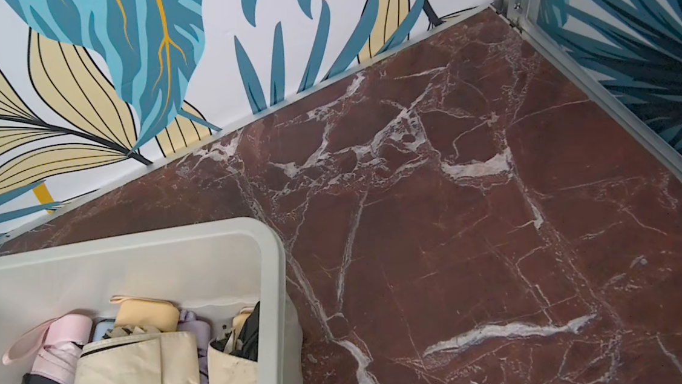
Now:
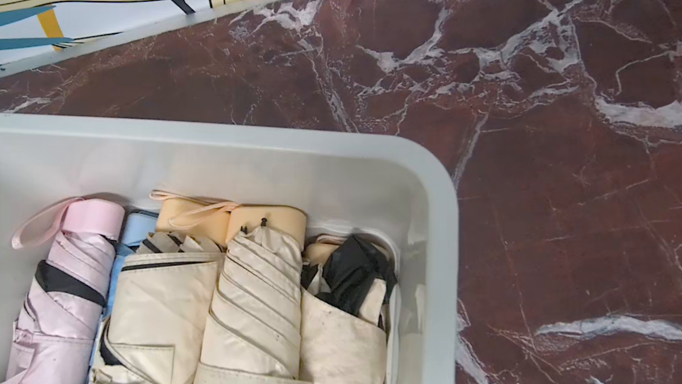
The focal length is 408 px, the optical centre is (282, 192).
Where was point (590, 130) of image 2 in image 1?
[441, 188]
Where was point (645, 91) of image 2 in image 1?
[475, 151]
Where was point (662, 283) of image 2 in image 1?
[511, 292]
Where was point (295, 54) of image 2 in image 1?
[224, 178]
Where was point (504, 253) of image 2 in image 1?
[391, 295]
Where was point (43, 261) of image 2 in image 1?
[27, 373]
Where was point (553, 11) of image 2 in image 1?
[403, 109]
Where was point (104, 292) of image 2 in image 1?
out of view
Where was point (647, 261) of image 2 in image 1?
[497, 278]
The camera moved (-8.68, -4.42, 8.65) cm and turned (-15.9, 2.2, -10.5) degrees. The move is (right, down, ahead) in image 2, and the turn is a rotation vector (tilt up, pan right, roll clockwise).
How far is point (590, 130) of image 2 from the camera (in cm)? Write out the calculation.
Same point in image 1: (441, 188)
Lens distortion: small
With the camera's turn undone = (441, 188) rotated by (15.9, -2.2, 10.5) degrees = (437, 102)
Disparity in x = 437 - 590 = -153 px
Pixels from centre = 437 - 282 = 155 px
Depth = (focal length * move right - pixels from centre * move ahead) / disparity = (408 * (-8.68) - 155 * 8.65) / (-153) = (-3541.44 - 1340.75) / (-153) = -4882.19 / (-153) = 31.9 cm
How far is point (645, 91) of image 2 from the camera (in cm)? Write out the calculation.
Same point in image 1: (475, 151)
Lens distortion: small
With the camera's turn undone = (475, 151) rotated by (15.9, -2.2, 10.5) degrees = (481, 70)
Disparity in x = 481 - 645 = -164 px
Pixels from centre = 481 - 282 = 199 px
Depth = (focal length * move right - pixels from centre * move ahead) / disparity = (408 * (-8.68) - 199 * 8.65) / (-164) = (-3541.44 - 1721.35) / (-164) = -5262.79 / (-164) = 32.1 cm
